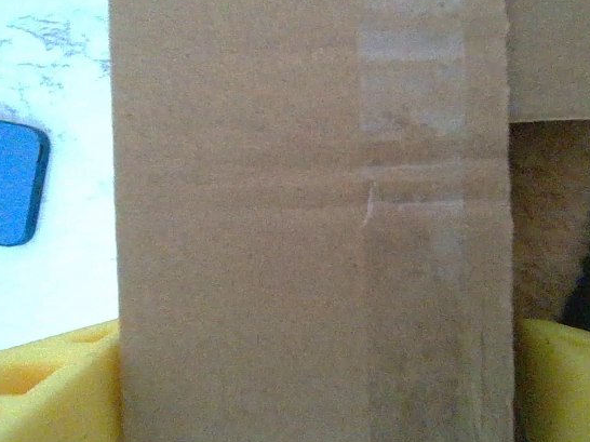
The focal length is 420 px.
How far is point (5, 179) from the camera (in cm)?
24.2
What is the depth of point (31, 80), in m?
0.247
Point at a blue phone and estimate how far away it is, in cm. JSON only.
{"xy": [16, 146], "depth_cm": 24.1}
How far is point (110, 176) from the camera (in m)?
0.245
